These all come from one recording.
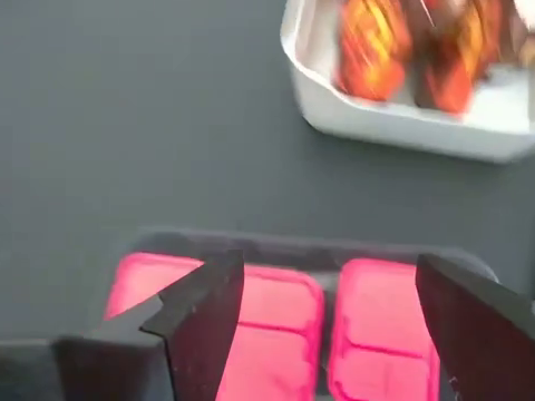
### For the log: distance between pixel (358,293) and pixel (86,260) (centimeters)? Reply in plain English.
Straight line: 20.6 centimeters.

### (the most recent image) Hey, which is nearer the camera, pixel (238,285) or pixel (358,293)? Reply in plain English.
Pixel (238,285) sits closer.

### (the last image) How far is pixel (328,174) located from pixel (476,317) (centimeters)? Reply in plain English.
The distance is about 21.1 centimeters.

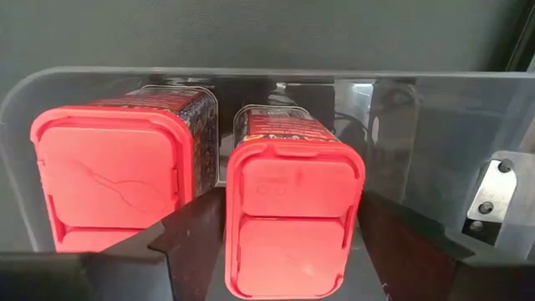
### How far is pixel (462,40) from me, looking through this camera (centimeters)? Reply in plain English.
I'd say 16.7 centimeters.

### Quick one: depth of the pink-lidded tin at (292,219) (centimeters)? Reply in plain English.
I'd say 9.3 centimeters.

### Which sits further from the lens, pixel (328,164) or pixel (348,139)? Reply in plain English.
Probably pixel (348,139).

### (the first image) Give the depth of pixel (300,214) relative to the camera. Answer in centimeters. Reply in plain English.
Roughly 27.0 centimeters.

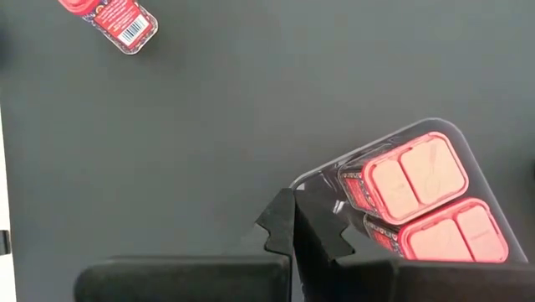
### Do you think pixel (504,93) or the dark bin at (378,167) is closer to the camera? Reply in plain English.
I'd say the dark bin at (378,167).

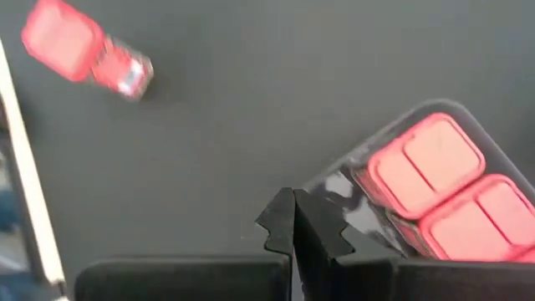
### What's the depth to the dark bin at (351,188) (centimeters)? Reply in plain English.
I'd estimate 25.8 centimeters.

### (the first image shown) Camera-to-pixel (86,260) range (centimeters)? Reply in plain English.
Estimated at 27.5 centimeters.

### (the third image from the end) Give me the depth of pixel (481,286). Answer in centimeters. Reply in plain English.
The depth is 5.0 centimeters.

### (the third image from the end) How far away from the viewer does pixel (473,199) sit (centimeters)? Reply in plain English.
It's roughly 18.3 centimeters from the lens.

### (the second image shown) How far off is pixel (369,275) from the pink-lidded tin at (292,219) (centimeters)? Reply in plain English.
I get 16.3 centimeters.

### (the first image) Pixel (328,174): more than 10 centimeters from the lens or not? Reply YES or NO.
YES

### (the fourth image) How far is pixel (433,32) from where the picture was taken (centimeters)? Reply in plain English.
Somewhere near 26.5 centimeters.

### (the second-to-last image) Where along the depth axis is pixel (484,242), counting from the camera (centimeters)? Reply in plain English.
Around 18.1 centimeters.

